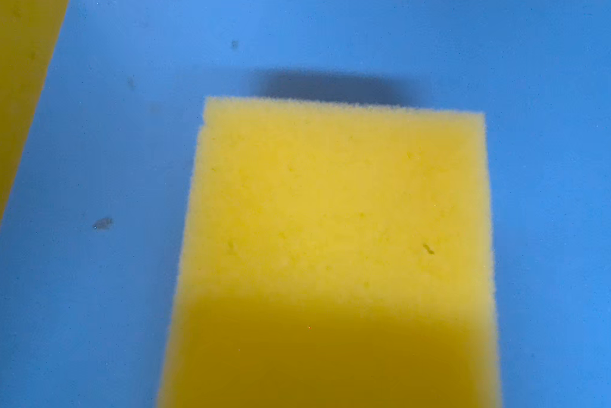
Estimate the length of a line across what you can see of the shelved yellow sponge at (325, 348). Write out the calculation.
Physical size ≈ 6.9 cm
Opposite edges: (167, 348), (496, 348)
Size in pixels = 496 - 167 = 329 px
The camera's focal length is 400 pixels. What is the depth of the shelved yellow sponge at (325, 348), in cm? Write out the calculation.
Distance from the camera = focal length · physical size / size in pixels = 400 · 6.9 / 329 = 8.4 cm
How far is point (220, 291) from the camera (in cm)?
8.9
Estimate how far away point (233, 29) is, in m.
0.147
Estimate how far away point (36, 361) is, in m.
0.114
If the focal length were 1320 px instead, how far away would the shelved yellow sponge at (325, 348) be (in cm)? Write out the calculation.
Distance from the camera = focal length · physical size / size in pixels = 1320 · 6.9 / 329 = 27.7 cm
